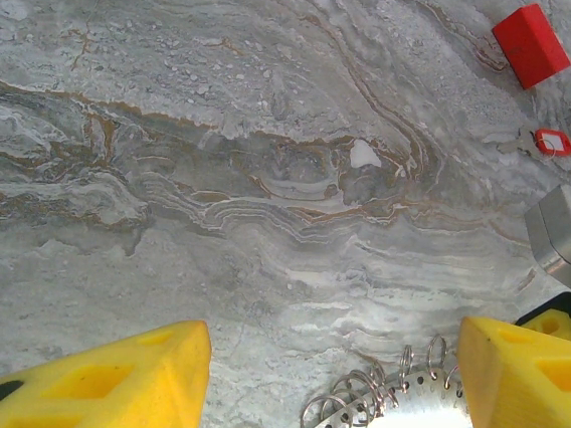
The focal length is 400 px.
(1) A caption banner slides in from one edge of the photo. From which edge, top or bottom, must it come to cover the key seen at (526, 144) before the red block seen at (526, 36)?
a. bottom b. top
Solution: a.
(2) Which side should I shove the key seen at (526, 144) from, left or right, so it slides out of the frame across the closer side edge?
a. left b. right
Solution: a.
